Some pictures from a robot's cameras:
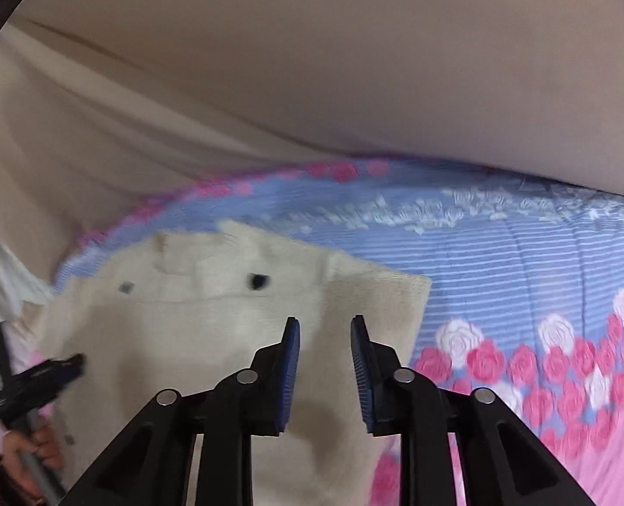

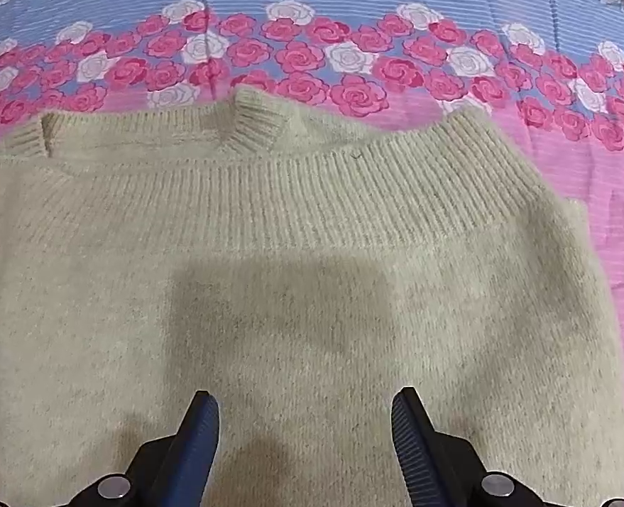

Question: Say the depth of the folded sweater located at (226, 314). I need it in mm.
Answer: ~195 millimetres

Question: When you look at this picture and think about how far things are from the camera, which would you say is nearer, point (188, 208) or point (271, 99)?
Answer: Point (188, 208)

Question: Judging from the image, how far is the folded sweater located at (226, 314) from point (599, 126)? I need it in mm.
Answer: ~303 millimetres

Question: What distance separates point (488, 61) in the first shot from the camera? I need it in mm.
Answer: ~129 millimetres

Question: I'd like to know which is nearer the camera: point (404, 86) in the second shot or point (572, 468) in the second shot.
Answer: Point (572, 468) in the second shot

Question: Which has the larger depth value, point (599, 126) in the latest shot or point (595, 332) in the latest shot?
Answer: Point (599, 126) in the latest shot

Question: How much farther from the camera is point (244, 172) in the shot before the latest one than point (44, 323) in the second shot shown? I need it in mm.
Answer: 180 millimetres

